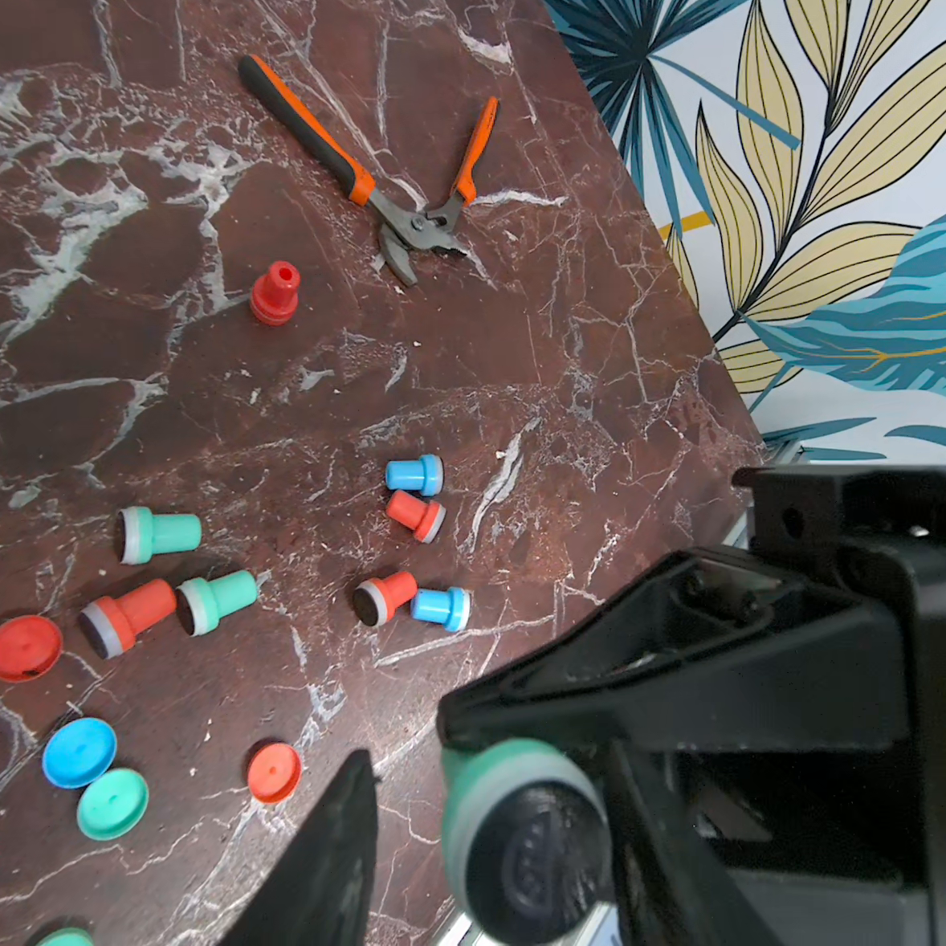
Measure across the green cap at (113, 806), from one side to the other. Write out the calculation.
Actual size ≈ 2.7 cm
Edge pixels: (94, 782), (132, 828)
Apparent size = √((132 − 94)² + (828 − 782)²) = 60 px
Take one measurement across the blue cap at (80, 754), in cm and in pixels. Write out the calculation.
Actual size ≈ 2.7 cm
Edge pixels: (65, 726), (94, 780)
Apparent size = √((94 − 65)² + (780 − 726)²) = 61 px
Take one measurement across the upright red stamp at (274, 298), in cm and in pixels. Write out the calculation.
Actual size ≈ 3.8 cm
Edge pixels: (272, 326), (277, 262)
Apparent size = √((277 − 272)² + (326 − 262)²) = 64 px
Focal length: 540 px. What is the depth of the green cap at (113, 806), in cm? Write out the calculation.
Depth = focal length × actual size ÷ apparent size = 540 × 2.7 ÷ 60 = 24.3 cm
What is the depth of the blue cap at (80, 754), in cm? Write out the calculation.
Depth = focal length × actual size ÷ apparent size = 540 × 2.7 ÷ 61 = 23.9 cm
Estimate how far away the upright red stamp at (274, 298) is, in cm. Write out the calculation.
Depth = focal length × actual size ÷ apparent size = 540 × 3.8 ÷ 64 = 32.1 cm
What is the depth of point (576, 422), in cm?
48.1
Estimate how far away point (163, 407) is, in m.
0.301
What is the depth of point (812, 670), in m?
0.092
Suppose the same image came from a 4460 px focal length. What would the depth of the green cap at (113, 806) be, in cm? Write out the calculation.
Depth = focal length × actual size ÷ apparent size = 4460 × 2.7 ÷ 60 = 200.7 cm
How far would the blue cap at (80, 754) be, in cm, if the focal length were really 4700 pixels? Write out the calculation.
Depth = focal length × actual size ÷ apparent size = 4700 × 2.7 ÷ 61 = 208.0 cm
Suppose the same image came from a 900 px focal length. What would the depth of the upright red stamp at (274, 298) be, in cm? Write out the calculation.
Depth = focal length × actual size ÷ apparent size = 900 × 3.8 ÷ 64 = 53.4 cm
